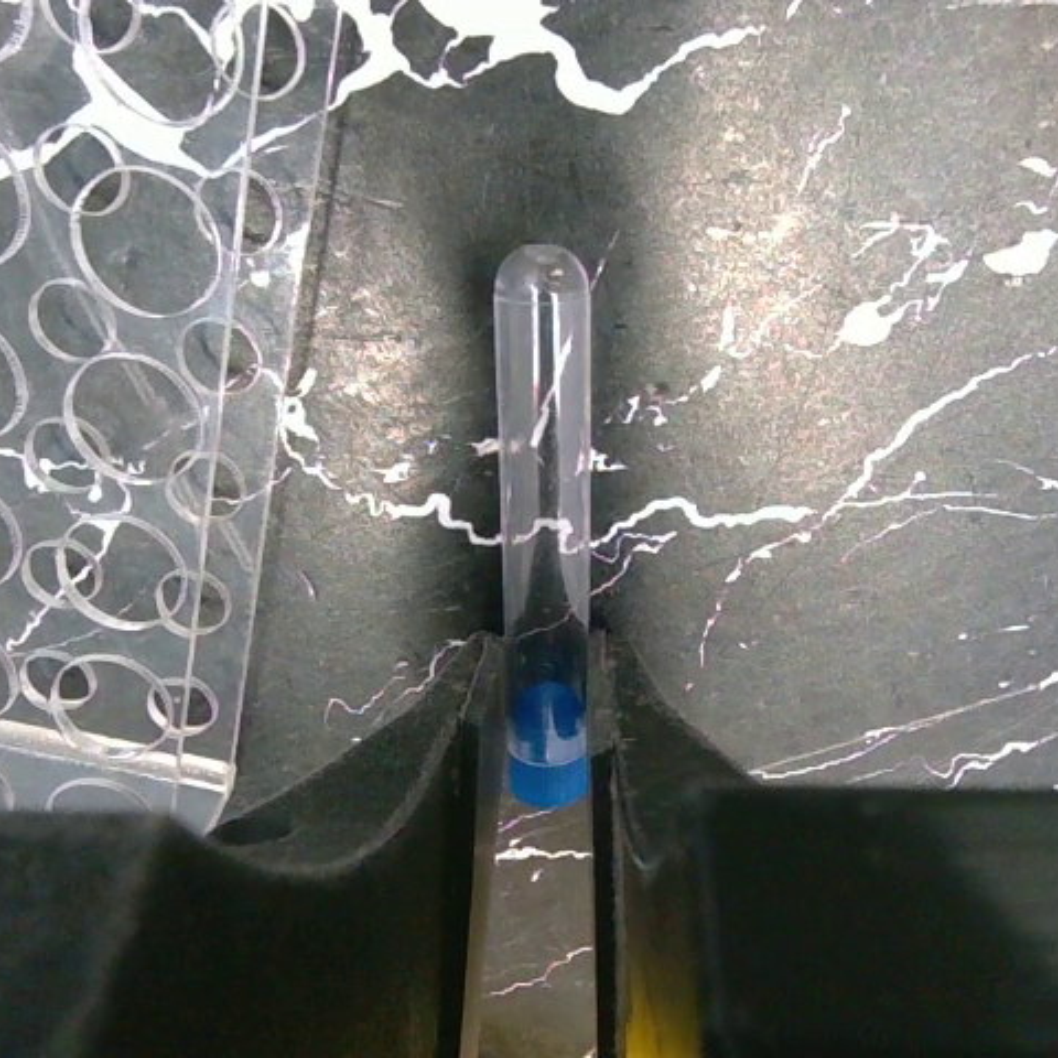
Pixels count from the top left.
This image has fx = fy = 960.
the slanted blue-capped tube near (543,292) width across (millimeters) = 13
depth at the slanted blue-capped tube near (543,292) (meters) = 0.127
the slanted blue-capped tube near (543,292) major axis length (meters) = 0.085
